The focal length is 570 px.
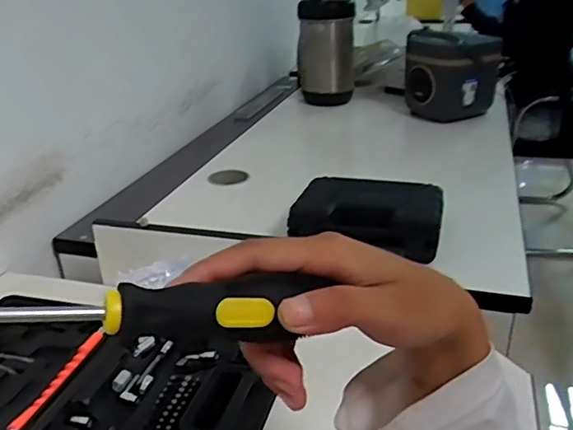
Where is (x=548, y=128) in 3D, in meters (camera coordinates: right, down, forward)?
(0.949, -0.312, 2.078)

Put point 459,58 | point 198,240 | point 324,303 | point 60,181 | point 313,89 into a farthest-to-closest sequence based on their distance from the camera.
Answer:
point 313,89
point 459,58
point 60,181
point 198,240
point 324,303

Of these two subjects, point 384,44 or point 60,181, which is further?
point 384,44

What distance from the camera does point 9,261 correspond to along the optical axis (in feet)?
2.649

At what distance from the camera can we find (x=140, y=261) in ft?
2.412

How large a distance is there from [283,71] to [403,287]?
1713 millimetres

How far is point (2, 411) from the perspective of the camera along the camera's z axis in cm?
53.2

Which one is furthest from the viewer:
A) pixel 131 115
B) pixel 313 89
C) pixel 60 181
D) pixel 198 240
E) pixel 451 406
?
pixel 313 89

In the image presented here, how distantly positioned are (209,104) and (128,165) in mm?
300

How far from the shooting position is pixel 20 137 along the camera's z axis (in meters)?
0.834

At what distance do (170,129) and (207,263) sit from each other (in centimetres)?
100.7

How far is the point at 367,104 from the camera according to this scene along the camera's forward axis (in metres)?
1.526

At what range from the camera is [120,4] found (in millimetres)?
1086

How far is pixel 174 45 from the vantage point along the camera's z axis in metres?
1.172

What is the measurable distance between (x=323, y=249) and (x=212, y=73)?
107.5 cm

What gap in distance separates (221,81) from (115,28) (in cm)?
28.2

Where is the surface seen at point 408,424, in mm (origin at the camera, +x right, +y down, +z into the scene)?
(64, 110, 302)

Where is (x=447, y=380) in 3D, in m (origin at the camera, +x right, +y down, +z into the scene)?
(0.087, 0.089, 0.309)

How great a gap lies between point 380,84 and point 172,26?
782 millimetres

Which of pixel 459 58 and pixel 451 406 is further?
pixel 459 58

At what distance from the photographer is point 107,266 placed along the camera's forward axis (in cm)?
75.3

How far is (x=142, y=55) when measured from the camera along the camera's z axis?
1.137 meters

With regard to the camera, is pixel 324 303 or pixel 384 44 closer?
pixel 324 303
